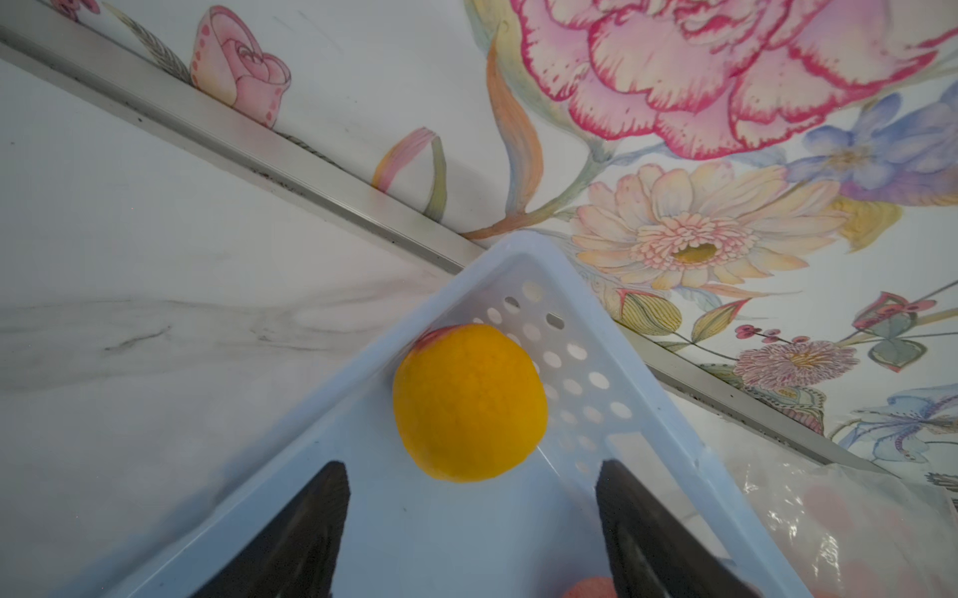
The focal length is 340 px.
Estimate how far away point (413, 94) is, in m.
0.168
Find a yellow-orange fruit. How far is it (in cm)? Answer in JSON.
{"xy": [469, 400], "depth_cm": 11.8}
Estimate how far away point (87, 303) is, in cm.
12.7
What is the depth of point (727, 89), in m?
0.137
